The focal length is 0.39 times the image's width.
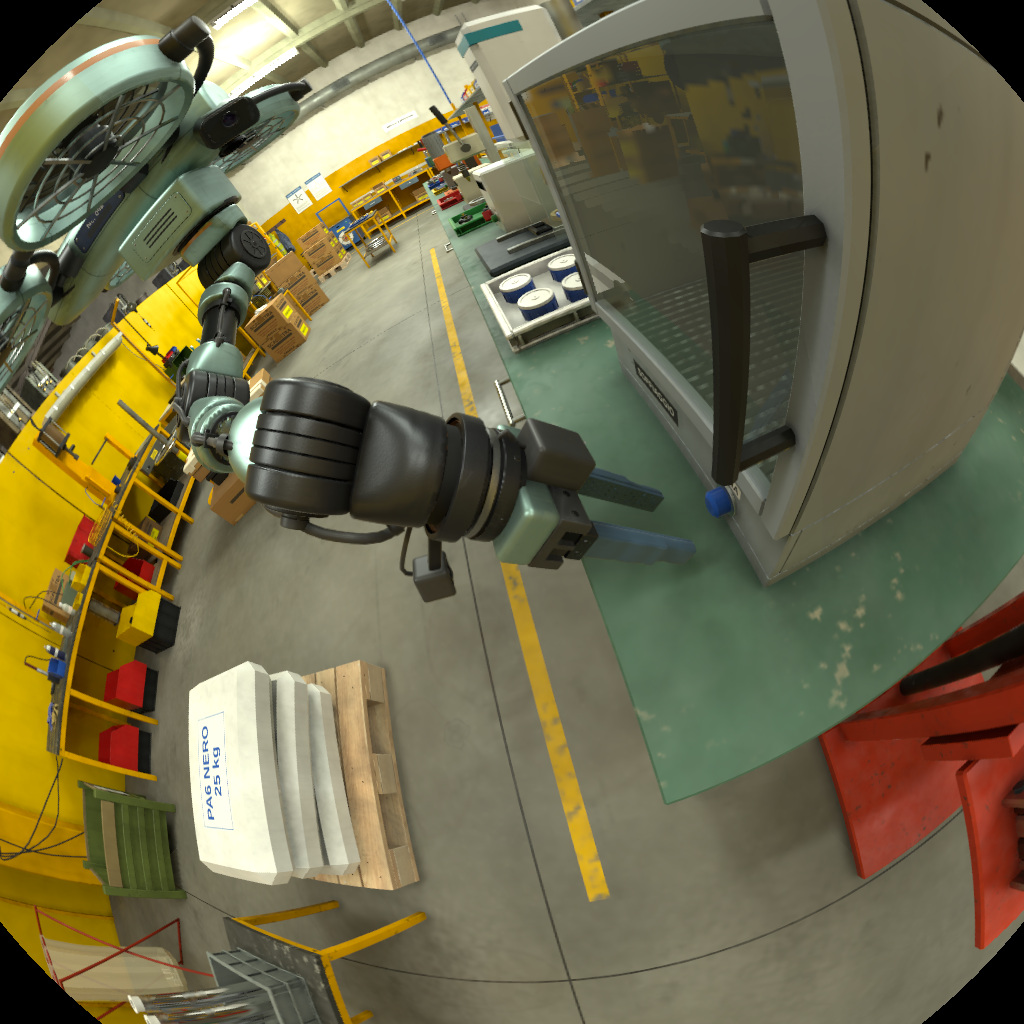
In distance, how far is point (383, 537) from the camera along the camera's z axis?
0.194 m

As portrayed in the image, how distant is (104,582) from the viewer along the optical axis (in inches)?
86.76

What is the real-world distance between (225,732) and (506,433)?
1.185 metres

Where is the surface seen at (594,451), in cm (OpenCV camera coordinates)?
(8.5, -6.2, 39.6)

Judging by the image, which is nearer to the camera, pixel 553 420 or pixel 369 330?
pixel 553 420

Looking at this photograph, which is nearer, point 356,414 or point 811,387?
point 811,387

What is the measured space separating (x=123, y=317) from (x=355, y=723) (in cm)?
632.4

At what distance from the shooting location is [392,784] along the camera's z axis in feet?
3.437

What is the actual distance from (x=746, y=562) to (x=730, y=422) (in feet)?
0.701

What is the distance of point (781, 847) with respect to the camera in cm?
59.1

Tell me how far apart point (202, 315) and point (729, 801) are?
1469 mm

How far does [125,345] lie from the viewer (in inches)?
114.20

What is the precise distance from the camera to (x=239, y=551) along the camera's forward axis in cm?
219.5

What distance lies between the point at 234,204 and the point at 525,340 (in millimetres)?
513

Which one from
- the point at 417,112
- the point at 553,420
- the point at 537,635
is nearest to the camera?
the point at 553,420

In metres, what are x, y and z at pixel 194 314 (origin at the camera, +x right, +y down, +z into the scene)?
(-5.000, -3.110, 4.249)

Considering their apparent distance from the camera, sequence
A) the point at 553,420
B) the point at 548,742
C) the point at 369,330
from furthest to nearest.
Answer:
the point at 369,330
the point at 548,742
the point at 553,420

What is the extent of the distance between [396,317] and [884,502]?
11.877 ft

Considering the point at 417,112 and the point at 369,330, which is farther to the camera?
the point at 417,112

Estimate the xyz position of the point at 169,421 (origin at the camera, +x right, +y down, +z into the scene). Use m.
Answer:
(-4.272, -1.129, 3.535)

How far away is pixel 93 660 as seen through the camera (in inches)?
71.36

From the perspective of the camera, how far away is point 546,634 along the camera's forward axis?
1.198 m

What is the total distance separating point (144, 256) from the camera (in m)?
0.298
